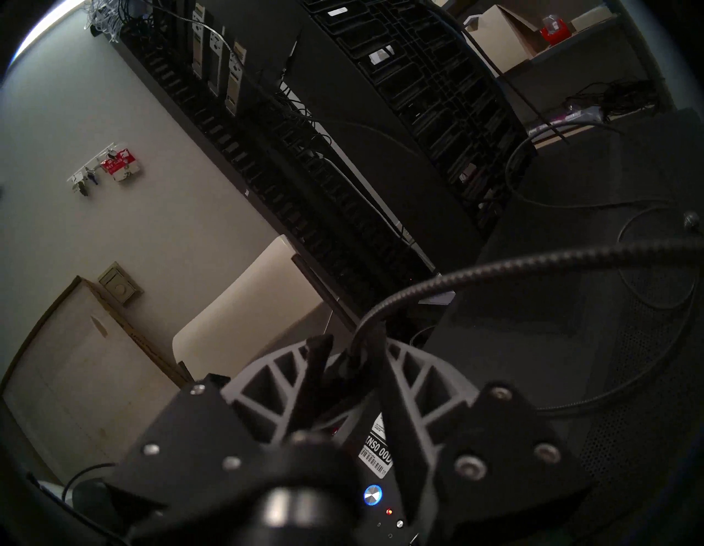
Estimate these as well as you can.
> In this picture, how far from the camera is the white barcode sticker? (Unit: inches)
about 9.1 inches
> What's the camera depth reading for point column 529, row 363? (Unit: inches)
about 7.8 inches
> Can you tell if point column 137, row 285 is closer to the camera than the red LED?
no
> Work out how far the round blue-lit button is from the camera's viewpoint. (Unit: inches)
about 7.8 inches
